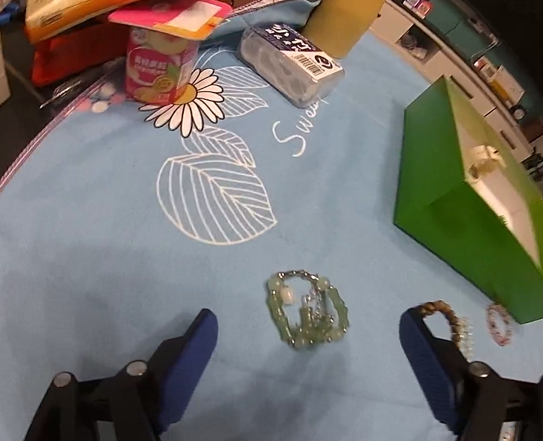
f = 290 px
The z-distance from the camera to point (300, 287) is 15.9 cm.
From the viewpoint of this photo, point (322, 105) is 24.6 cm away.
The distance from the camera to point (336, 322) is 15.4 cm.
